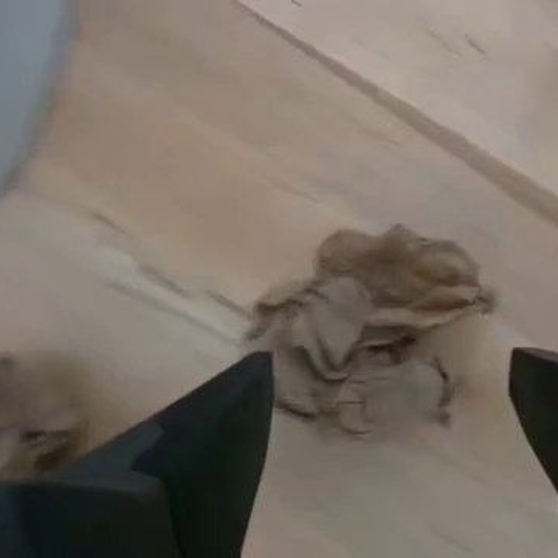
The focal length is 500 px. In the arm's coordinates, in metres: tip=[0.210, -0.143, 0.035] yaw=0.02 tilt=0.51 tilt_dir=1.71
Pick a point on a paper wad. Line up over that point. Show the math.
Paper wad: at (365, 323)
Spot straight below the gripper: (388, 364)
Error right in the image ≈ -0.007 m
Error up in the image ≈ 0.011 m
Image right, in the arm's axes = (cos(yaw), sin(yaw)) = (cos(0.02), sin(0.02)) = (1.000, 0.020)
Image up, in the arm's axes = (-sin(yaw), cos(yaw)) = (-0.020, 1.000)
Move = error right * image right + error up * image up = -0.007 * (1.000, 0.020) + 0.011 * (-0.020, 1.000) = (-0.007, 0.011) m
Target = tip + move = (0.210, -0.143) + (-0.007, 0.011) = (0.203, -0.132) m
Length of the move = sqrt((-0.007)^2 + 0.011^2) = 0.013 m
Already lined up (within 0.02 m)? 0.013 < 0.02, so yes
